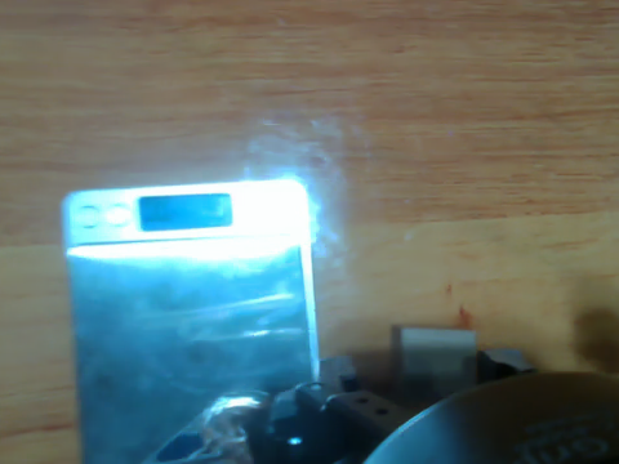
Question: Tell me how far into the scene the point at (314, 268) sits, measured from the camera. [inches] A rough figure will do. Leave out the unit.
Answer: 11

Question: Tell me how far into the scene the point at (560, 193) sits, measured from the camera. [inches] A rough figure will do. Leave out the unit.
Answer: 11

Question: Tell me how far into the scene the point at (61, 375) sits, measured from the camera. [inches] A rough figure will do. Leave out the unit.
Answer: 10

Question: Tell me how far into the scene the point at (597, 87) sits, measured from the camera. [inches] A rough figure will do. Leave out the unit.
Answer: 11

Question: Tell me how far into the scene the point at (561, 58) sits, measured from the camera. [inches] A rough figure will do. Leave out the unit.
Answer: 11

Question: Tell me how far into the scene the point at (570, 245) sits, measured from the camera. [inches] A rough figure will do. Leave out the unit.
Answer: 11

